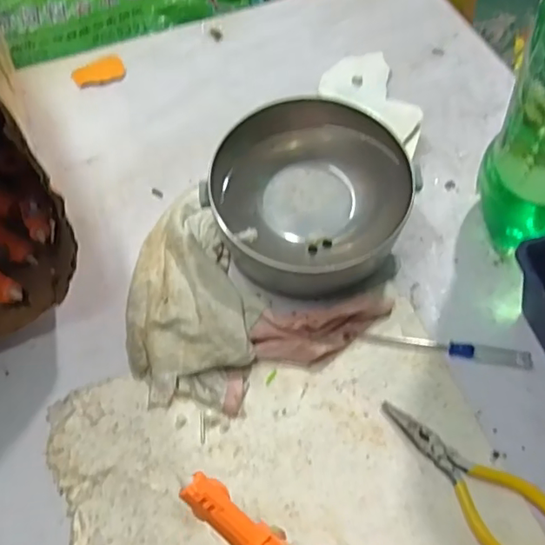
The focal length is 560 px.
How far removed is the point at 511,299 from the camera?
1.375 feet

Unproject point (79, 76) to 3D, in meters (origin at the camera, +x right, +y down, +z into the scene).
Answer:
(-0.193, -0.195, 0.569)

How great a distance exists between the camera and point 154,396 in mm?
389

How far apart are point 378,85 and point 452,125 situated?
0.270ft

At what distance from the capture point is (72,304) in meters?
0.435

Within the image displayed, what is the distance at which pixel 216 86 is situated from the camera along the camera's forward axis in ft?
1.841

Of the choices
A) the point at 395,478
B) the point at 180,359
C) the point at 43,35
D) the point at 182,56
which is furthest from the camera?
the point at 43,35

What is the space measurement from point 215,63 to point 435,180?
0.258 m

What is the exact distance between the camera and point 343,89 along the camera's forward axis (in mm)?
551

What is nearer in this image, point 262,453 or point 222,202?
point 262,453

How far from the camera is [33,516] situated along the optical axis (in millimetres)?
349

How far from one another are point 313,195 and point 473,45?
0.882 ft

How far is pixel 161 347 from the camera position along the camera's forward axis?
0.397 meters

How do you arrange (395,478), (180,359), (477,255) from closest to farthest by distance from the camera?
(395,478), (180,359), (477,255)

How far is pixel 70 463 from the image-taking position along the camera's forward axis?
366 millimetres

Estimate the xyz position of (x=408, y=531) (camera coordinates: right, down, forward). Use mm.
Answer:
(82, 155, 335)

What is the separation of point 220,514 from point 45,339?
23.7 centimetres

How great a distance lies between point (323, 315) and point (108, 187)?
231 millimetres

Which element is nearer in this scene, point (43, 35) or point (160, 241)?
point (160, 241)

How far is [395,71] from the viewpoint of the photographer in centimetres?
55.9

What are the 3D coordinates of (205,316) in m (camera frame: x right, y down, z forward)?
(-0.048, 0.032, 0.400)

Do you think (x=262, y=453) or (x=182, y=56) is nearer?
(x=262, y=453)

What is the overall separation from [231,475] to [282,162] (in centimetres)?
21.8
